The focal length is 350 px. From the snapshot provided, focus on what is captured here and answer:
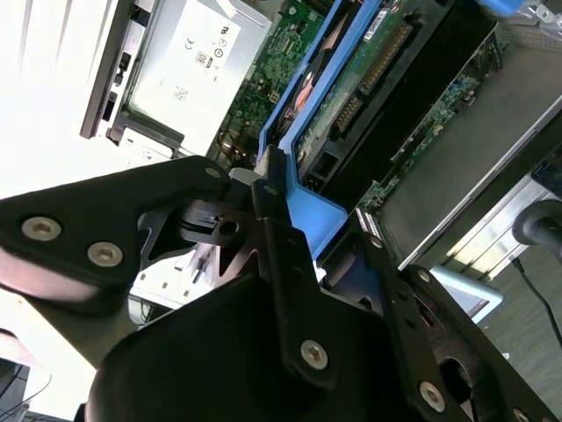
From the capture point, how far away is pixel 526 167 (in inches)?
12.06

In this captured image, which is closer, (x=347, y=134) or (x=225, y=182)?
(x=225, y=182)

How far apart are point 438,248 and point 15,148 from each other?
1.820 feet

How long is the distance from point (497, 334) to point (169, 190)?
2376mm

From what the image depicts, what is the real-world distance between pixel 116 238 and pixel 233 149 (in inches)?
13.81

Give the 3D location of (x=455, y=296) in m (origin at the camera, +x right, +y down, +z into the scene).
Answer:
(0.300, 0.150, 0.591)

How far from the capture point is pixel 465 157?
0.366 m

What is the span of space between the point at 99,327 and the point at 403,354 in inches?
2.44

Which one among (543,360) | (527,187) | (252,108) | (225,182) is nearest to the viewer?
(225,182)

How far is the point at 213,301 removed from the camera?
73mm

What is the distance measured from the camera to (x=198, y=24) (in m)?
0.261

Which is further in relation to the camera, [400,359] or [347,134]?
[347,134]

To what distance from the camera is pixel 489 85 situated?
1.313 feet

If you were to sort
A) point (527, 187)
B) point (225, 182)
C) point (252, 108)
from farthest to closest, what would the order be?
1. point (527, 187)
2. point (252, 108)
3. point (225, 182)

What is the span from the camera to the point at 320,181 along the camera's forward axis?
140 millimetres

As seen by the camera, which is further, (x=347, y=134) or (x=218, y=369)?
(x=347, y=134)

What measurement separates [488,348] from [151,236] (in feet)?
0.319

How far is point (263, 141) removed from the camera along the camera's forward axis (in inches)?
8.58

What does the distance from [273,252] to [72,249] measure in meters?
0.042

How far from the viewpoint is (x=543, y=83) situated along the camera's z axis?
0.314 m

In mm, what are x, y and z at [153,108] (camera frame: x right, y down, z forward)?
(-107, -85, 293)

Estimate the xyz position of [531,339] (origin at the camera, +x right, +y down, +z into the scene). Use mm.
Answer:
(1459, 759, 1993)

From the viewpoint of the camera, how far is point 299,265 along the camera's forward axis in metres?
0.084
